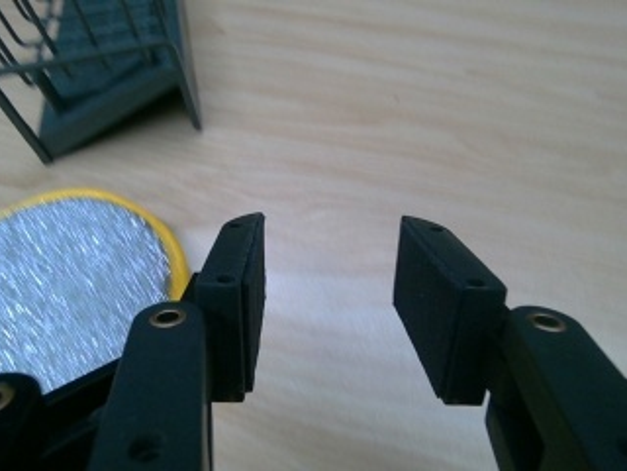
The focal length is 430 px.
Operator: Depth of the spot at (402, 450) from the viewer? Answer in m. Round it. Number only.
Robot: 0.16
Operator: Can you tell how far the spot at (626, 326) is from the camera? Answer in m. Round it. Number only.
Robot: 0.18
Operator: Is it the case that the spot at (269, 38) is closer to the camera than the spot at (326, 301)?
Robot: Nope
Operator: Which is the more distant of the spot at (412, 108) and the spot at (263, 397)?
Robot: spot at (412, 108)
